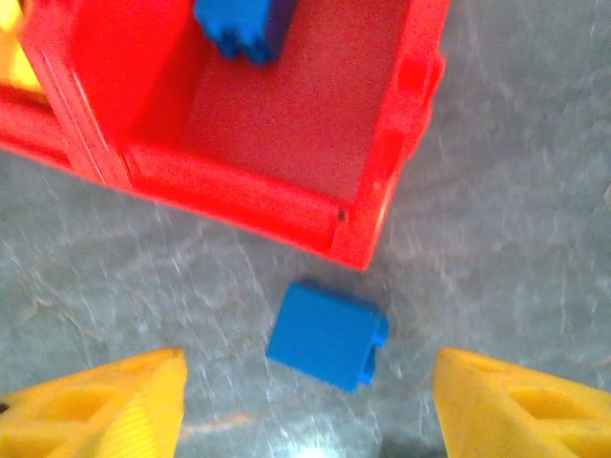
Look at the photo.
(1) Could you work out how far sideways the hand has to go to line up with the loose blue brick @ <326, 335>?
Solution: That's 0.6 cm right.
